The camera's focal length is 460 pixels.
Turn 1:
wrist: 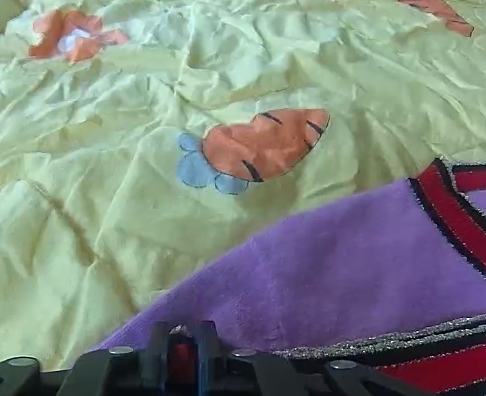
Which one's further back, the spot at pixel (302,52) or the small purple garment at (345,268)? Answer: the spot at pixel (302,52)
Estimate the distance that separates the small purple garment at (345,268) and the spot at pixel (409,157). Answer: 10.4 cm
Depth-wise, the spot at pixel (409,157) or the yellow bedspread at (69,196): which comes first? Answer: the yellow bedspread at (69,196)
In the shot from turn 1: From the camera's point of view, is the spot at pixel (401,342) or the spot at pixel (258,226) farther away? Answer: the spot at pixel (258,226)
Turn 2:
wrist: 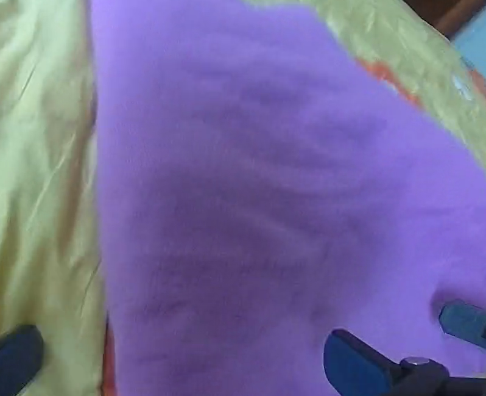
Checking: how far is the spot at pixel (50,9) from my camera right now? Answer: 21.6 cm
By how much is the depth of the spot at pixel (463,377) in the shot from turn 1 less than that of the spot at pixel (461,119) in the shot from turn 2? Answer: 37.5 cm
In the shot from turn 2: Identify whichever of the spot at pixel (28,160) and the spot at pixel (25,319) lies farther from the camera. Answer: the spot at pixel (28,160)
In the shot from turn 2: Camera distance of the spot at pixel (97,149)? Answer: 18.8 cm
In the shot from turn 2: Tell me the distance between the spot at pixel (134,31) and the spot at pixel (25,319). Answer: 16.5 cm
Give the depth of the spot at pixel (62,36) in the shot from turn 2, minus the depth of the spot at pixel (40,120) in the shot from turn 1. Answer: -3.3 cm
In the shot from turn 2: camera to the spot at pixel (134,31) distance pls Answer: 23.2 cm
